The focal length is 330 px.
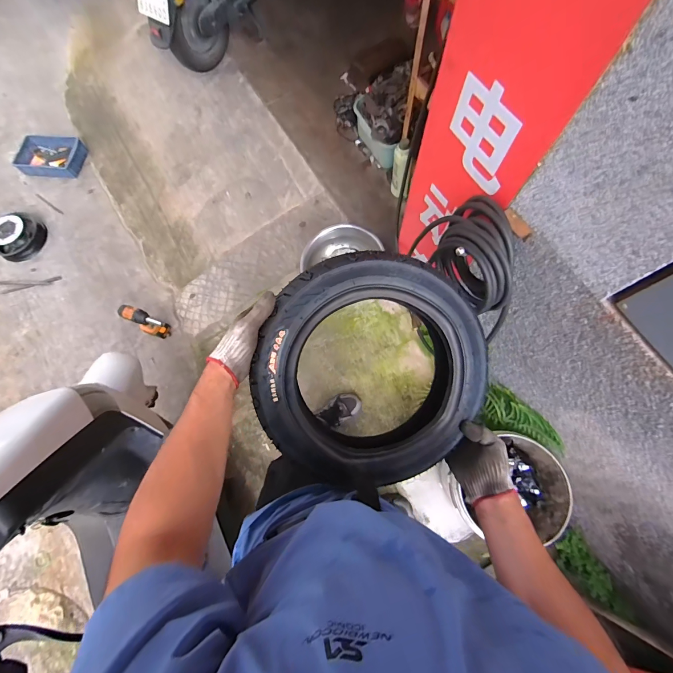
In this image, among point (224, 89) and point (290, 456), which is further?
point (224, 89)

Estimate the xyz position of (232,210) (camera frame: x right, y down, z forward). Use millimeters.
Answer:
(-559, -680, 1810)

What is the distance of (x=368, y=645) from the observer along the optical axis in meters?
0.189

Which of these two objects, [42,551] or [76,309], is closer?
[42,551]

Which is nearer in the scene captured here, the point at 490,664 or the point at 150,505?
the point at 490,664

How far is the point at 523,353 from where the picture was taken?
907 mm

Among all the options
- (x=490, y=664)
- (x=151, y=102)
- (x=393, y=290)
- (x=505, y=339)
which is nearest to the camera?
(x=490, y=664)

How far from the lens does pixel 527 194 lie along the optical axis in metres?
0.624

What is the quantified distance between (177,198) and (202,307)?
728mm

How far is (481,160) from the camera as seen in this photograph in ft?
2.225

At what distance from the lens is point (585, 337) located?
68.6 cm

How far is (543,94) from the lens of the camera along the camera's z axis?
50.9 centimetres

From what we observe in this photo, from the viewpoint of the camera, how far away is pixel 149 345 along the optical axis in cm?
180.3

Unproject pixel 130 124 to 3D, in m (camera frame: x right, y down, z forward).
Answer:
(-1.368, -1.406, 2.222)

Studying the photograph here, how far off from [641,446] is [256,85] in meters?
2.506

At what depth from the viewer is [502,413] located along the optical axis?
1099 mm

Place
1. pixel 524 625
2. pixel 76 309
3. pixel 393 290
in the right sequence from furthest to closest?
pixel 76 309, pixel 393 290, pixel 524 625

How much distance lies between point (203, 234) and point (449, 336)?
1.697m

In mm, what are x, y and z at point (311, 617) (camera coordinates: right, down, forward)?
(-16, 177, 211)

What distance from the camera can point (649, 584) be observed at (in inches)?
37.85

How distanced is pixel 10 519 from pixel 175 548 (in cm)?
49.5

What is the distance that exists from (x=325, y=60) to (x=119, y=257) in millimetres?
1863

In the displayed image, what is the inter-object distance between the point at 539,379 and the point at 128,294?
204.1 cm
